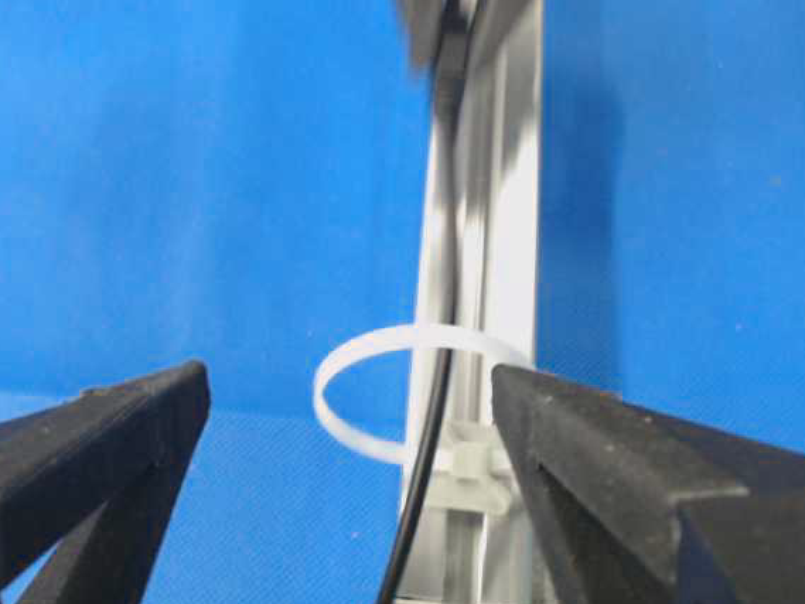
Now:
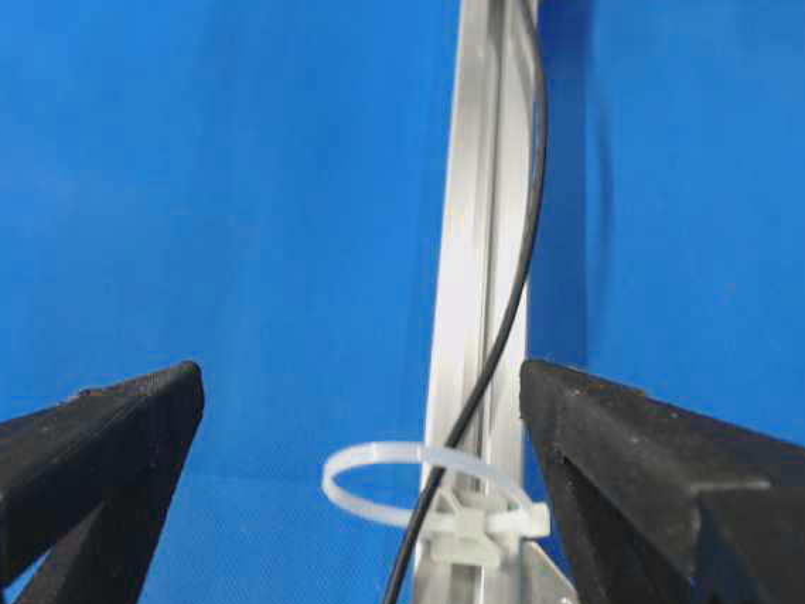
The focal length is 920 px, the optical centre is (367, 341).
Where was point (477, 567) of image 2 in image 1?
[478, 514]
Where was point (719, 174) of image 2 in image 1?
[757, 52]
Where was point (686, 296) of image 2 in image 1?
[720, 192]
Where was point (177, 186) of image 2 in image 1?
[118, 64]
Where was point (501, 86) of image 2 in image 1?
out of view
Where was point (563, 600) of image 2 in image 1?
hidden
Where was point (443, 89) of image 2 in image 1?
out of view
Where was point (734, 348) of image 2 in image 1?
[777, 253]
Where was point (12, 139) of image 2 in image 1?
out of view
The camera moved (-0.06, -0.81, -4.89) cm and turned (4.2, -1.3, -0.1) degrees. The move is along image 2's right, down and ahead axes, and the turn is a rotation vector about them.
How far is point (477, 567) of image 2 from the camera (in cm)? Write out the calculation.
In image 1: (478, 514)
Lens distortion: small
Without the rotation = (478, 514) rotated by (-4.2, 1.3, 0.1) degrees = (501, 586)
Shift in x = 501 − 477 = 24 px
Pixels from centre = 501 − 367 = 134 px
Depth = (focal length × move right − pixels from centre × move ahead) ÷ shift = (920 × (-0.06) − 134 × (-4.89)) ÷ 24 = (-55.2 − (-655.26)) ÷ 24 = 600.06 ÷ 24 = 25.0 cm
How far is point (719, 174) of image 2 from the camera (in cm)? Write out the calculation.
In image 1: (757, 52)
Lens distortion: small
Without the rotation = (757, 52) rotated by (-4.2, 1.3, 0.1) degrees = (774, 123)
Shift in x = 774 − 719 = 55 px
Pixels from centre = 774 − 367 = 407 px
Depth = (focal length × move right − pixels from centre × move ahead) ÷ shift = (920 × (-0.06) − 407 × (-4.89)) ÷ 55 = (-55.2 − (-1990.23)) ÷ 55 = 1935.03 ÷ 55 = 35.2 cm
